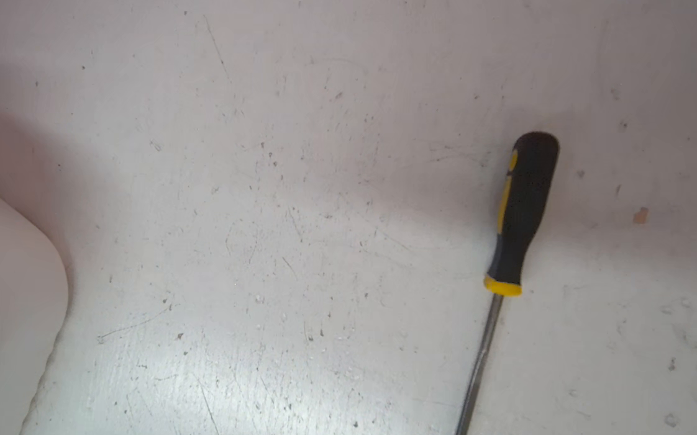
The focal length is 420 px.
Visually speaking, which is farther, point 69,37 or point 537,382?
point 69,37

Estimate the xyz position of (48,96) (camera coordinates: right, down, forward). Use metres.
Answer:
(-0.185, -0.070, 0.233)

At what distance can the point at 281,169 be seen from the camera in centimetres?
21.3

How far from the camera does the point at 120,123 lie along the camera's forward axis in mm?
226

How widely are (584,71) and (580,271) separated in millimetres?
77

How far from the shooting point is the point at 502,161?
19.9 cm

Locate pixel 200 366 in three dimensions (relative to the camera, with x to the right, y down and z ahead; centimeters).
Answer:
(-8.4, 7.8, 21.9)

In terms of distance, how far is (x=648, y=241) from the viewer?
19.2cm

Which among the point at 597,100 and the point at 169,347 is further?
the point at 169,347

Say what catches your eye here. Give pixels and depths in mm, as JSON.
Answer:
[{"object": "lone file", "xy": [521, 210], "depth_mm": 182}]

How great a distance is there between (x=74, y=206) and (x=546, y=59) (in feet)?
0.840

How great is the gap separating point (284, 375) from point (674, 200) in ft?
0.594

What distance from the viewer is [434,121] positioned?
0.667 feet

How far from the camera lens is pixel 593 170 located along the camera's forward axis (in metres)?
0.195

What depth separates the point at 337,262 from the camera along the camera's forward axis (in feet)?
0.685

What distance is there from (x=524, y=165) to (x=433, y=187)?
0.037 m

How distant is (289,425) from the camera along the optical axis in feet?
0.695

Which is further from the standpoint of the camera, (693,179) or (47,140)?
(47,140)
